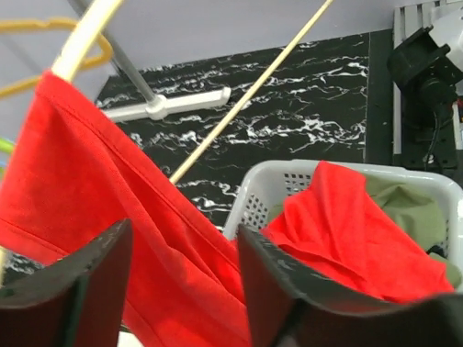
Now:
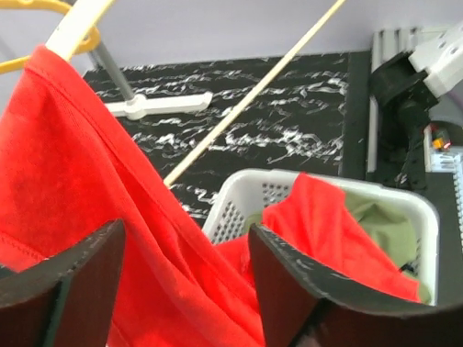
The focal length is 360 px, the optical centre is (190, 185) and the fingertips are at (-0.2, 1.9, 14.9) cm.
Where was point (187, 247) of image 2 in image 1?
[197, 236]
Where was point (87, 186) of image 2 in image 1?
[97, 188]
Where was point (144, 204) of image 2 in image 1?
[151, 200]
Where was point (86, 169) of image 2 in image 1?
[95, 173]
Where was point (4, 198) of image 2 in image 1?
[27, 203]
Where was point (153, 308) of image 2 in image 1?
[168, 295]
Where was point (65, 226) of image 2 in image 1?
[81, 224]
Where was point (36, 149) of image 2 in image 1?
[50, 159]
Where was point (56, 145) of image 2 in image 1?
[67, 154]
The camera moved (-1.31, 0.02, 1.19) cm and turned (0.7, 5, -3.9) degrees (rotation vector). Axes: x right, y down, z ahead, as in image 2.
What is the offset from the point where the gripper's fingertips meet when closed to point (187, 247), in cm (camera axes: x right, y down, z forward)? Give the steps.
Match in image 1: (197, 236)
Lens distortion: small
Without the rotation = (197, 236) rotated by (-0.7, -5, 3.9) degrees = (162, 240)
Parallax in x = 162 - 187 = -25 px
Pixels from centre = 162 - 190 = -28 px
Depth = (focal length · move right - pixels from centre · move ahead) / parallax = (360 · (-1.31) - (-28) · 1.19) / (-25) = (-471.6 - (-33.32)) / (-25) = -438.28 / (-25) = 17.5 cm
Right of the camera = (x - centre x) · depth / focal length = (187 - 190) · 17.5 / 360 = -0.1 cm
Down from the camera = (y - centre y) · depth / focal length = (247 - 185) · 17.5 / 360 = 3.0 cm
From the fingertips = (right, down, depth) - fingertips = (-0.1, 3.0, 17.5) - (-0.2, 1.9, 14.9) = (0.1, 1.1, 2.6) cm
If I closed now, would that point be between the fingertips? no
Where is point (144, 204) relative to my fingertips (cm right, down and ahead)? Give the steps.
Match in image 1: (151, 200)
Lens distortion: small
Without the rotation = (151, 200) rotated by (-0.7, -5, 3.9) degrees = (118, 201)
Parallax in x = 118 - 144 = -26 px
Pixels from centre = 118 - 190 = -72 px
Depth = (focal length · move right - pixels from centre · move ahead) / parallax = (360 · (-1.31) - (-72) · 1.19) / (-26) = (-471.6 - (-85.68)) / (-26) = -385.92 / (-26) = 14.8 cm
Right of the camera = (x - centre x) · depth / focal length = (144 - 190) · 14.8 / 360 = -1.9 cm
Down from the camera = (y - centre y) · depth / focal length = (204 - 185) · 14.8 / 360 = 0.8 cm
From the fingertips = (right, down, depth) - fingertips = (-1.9, 0.8, 14.8) - (-0.2, 1.9, 14.9) = (-1.7, -1.1, -0.1) cm
If I closed now, would that point be between the fingertips? maybe
